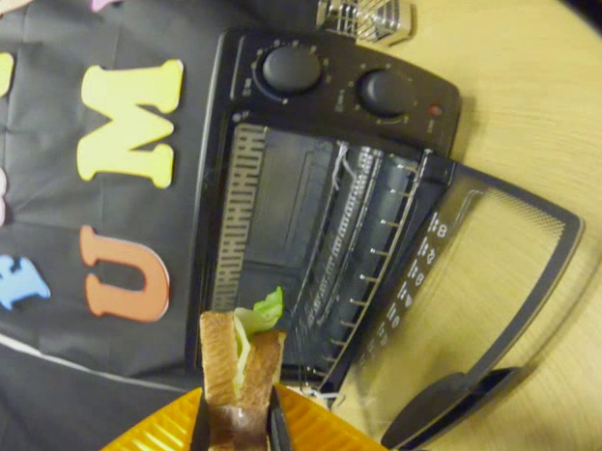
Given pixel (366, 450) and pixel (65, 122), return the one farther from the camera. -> pixel (65, 122)
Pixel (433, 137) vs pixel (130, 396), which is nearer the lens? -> pixel (433, 137)
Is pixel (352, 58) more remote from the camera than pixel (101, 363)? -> no
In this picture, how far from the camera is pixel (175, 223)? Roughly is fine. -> 747 millimeters
